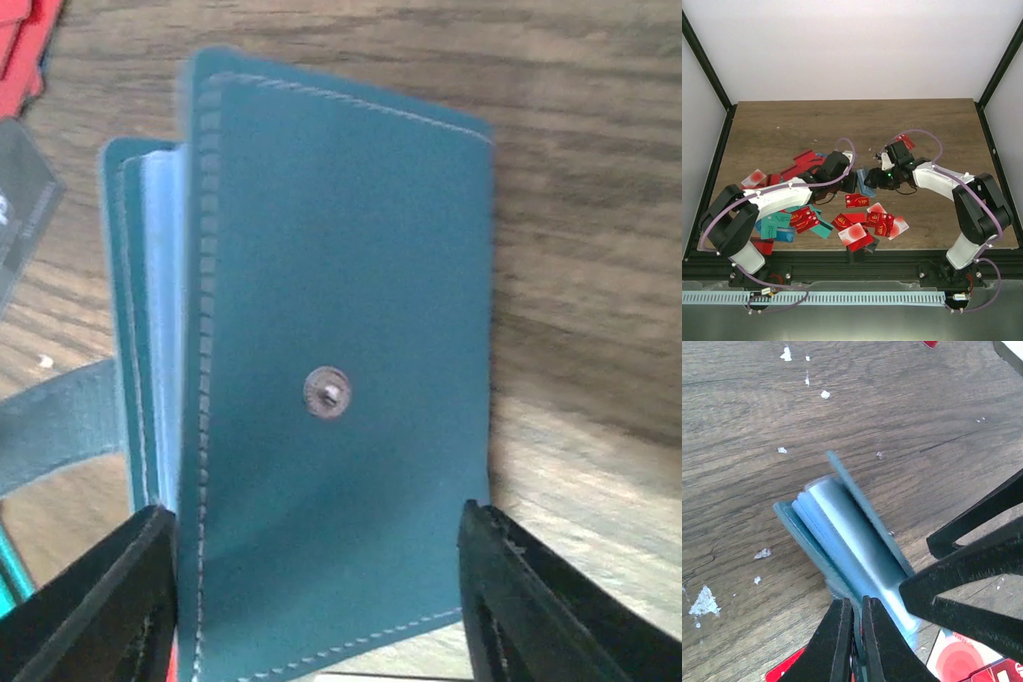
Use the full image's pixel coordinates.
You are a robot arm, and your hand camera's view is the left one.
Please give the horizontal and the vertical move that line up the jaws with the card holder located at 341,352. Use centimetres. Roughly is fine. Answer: It needs 0 cm to the right and 3 cm up.
